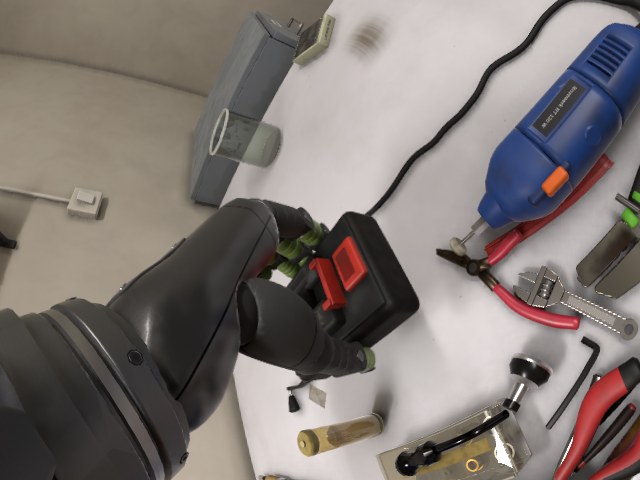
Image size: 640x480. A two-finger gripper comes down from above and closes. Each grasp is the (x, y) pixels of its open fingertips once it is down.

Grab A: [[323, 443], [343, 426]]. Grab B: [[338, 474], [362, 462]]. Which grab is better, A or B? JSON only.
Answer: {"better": "A", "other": "misses"}

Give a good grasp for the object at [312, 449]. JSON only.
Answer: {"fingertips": [[327, 412], [341, 460]]}

